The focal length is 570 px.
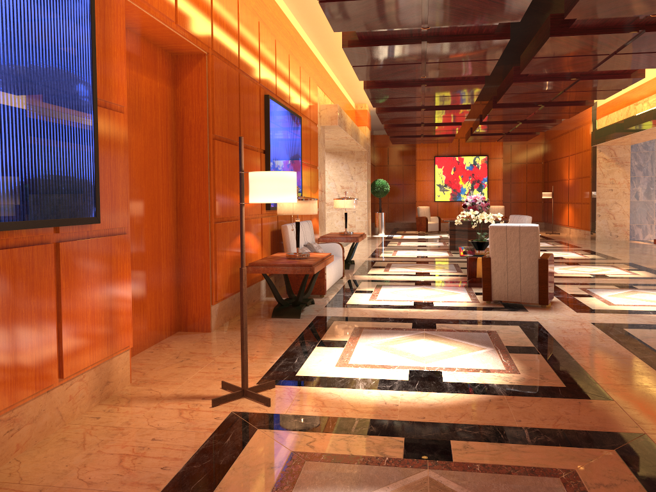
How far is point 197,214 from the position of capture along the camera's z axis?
213 inches

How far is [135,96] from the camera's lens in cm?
466

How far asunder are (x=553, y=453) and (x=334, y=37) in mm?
8743

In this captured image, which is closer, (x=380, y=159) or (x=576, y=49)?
(x=576, y=49)

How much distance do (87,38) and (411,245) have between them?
12.8 m

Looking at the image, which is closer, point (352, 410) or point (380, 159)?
point (352, 410)

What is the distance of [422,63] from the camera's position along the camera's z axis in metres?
8.59

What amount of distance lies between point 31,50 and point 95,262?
1262 millimetres

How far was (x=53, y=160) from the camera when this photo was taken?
295 cm

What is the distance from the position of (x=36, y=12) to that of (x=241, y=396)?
2.46 m

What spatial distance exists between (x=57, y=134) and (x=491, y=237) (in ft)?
16.2

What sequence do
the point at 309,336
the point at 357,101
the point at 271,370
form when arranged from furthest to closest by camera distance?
the point at 357,101 → the point at 309,336 → the point at 271,370

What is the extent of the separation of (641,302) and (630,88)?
8.93m

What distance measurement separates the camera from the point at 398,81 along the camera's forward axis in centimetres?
1026

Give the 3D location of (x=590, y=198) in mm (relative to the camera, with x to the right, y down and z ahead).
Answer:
(7829, -745, 16901)

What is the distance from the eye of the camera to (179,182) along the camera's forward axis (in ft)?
17.8

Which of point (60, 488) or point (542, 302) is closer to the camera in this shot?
point (60, 488)

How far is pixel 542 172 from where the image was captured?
913 inches

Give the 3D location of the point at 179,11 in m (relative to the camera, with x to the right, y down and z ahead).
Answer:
(-1.21, -1.72, 4.62)

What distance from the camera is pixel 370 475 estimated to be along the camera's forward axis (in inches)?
102

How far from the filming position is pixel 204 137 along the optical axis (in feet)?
17.6

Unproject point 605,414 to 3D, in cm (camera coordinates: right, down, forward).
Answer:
(161, 111, 330)

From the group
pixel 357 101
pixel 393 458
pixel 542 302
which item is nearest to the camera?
pixel 393 458
